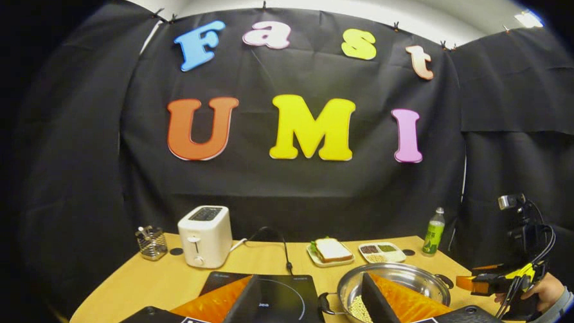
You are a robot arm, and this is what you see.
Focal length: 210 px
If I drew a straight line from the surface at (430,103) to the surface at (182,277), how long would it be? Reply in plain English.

I get 1423 millimeters.

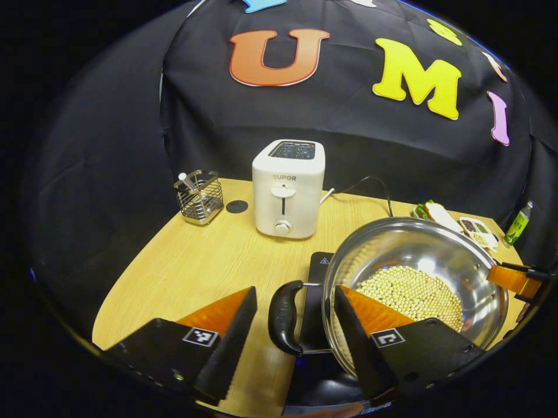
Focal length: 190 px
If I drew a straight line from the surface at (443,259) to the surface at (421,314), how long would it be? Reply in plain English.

I get 102 millimeters.

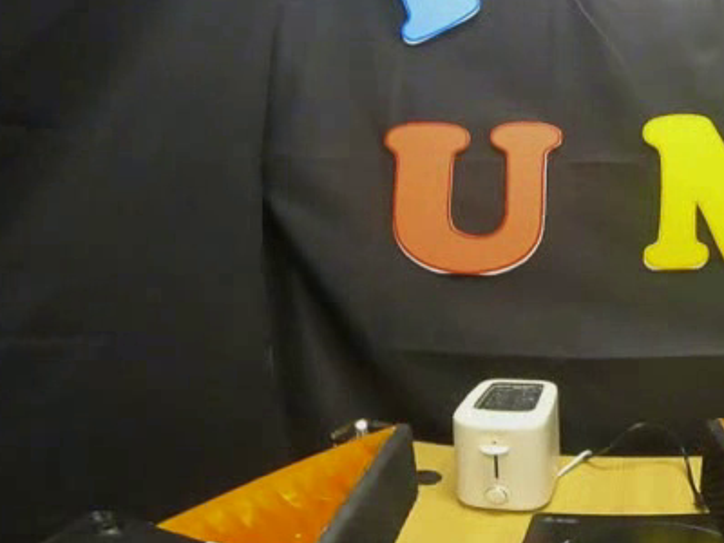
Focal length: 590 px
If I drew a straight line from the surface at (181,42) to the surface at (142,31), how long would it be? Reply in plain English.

I get 91 millimeters.

